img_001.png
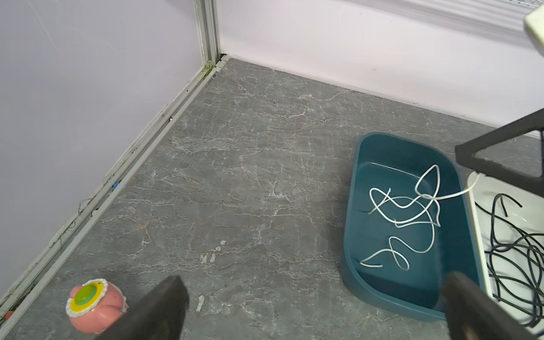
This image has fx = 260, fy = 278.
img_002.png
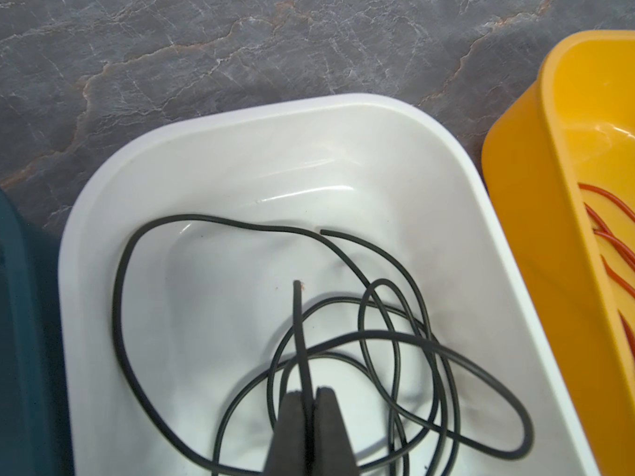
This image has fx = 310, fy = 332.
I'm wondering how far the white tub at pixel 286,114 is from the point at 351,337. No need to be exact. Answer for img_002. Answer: My estimate is 11 centimeters.
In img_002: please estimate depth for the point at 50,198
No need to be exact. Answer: That's 16 centimeters.
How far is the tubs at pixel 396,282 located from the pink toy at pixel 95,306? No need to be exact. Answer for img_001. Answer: They're about 33 centimeters apart.
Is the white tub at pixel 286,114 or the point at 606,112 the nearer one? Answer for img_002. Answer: Looks like the white tub at pixel 286,114.
